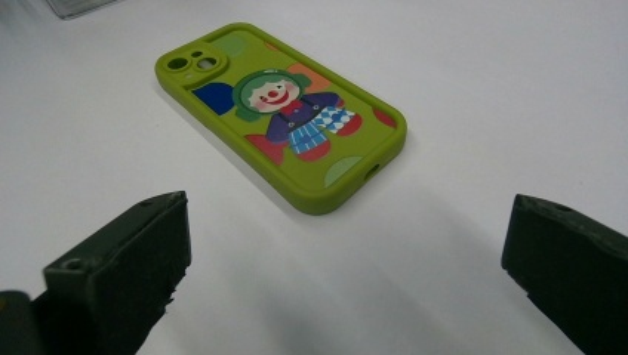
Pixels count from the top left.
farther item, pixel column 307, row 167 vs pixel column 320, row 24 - pixel column 320, row 24
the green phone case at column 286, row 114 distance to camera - 17.2 cm
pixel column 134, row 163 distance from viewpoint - 17.1 cm
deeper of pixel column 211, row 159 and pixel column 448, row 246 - pixel column 211, row 159
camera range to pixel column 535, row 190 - 15.1 cm
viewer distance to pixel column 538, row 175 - 15.6 cm
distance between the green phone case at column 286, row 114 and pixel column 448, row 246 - 10.2 cm
